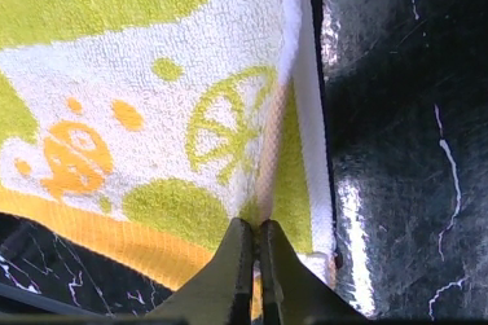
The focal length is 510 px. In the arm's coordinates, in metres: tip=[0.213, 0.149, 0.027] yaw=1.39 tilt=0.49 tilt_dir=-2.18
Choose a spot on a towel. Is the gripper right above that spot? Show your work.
Towel: pixel (78, 26)
Spot straight below the gripper: (284, 189)
Offset right in the picture ≈ -0.060 m
Offset up in the picture ≈ 0.050 m
Picture right, in the arm's axes = (cos(yaw), sin(yaw)) = (cos(1.39), sin(1.39)) = (0.180, 0.984)
Picture up, in the arm's axes = (-sin(yaw), cos(yaw)) = (-0.984, 0.180)
Move = offset right × picture right + offset up × picture up = -0.060 × (0.180, 0.984) + 0.050 × (-0.984, 0.180) = (-0.060, -0.050) m
Goal = tip + move = (0.213, 0.149) + (-0.060, -0.050) = (0.153, 0.099) m
Length of the move = √((-0.060)² + (-0.050)²) = 0.078 m
Lined up (within 0.02 m)? 0.078 ≥ 0.02, so no
